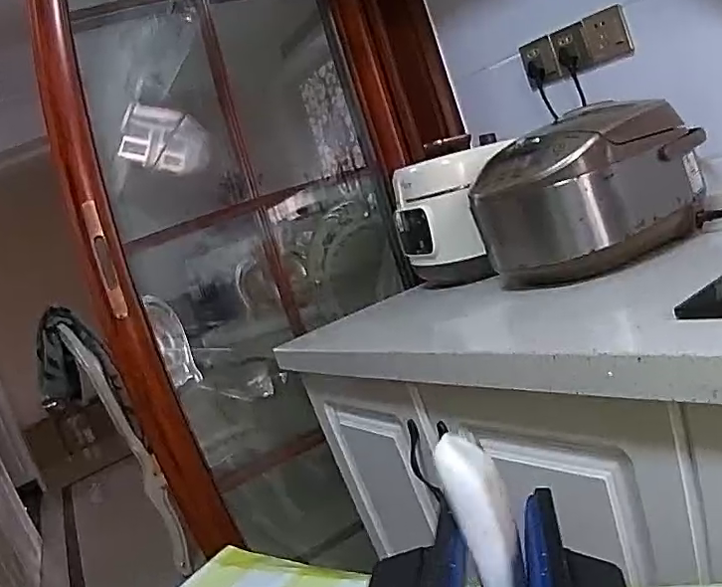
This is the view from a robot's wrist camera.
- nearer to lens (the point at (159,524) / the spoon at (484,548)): the spoon at (484,548)
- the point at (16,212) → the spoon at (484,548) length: 5462 mm
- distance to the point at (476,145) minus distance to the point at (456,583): 1039 mm
